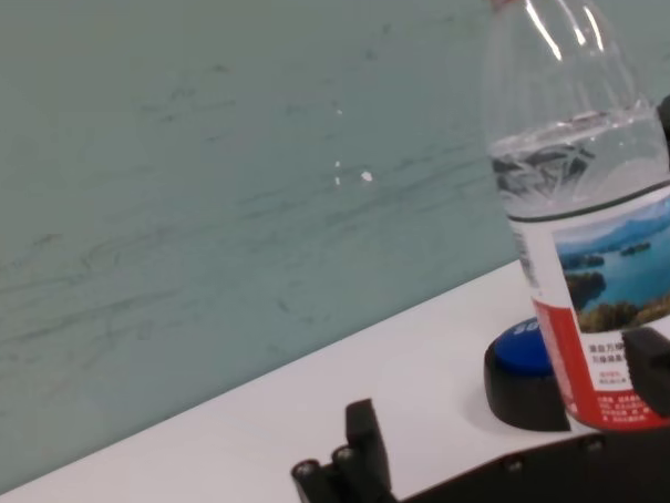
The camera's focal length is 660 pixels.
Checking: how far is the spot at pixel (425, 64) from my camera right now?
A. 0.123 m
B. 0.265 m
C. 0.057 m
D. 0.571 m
D.
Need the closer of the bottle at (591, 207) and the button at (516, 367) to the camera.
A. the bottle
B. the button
A.
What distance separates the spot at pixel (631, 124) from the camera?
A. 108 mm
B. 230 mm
B.
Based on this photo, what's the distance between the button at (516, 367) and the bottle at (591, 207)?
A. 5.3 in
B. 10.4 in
A.
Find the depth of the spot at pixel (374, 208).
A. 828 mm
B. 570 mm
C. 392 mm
B.
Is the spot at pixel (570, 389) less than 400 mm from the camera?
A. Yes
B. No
A.
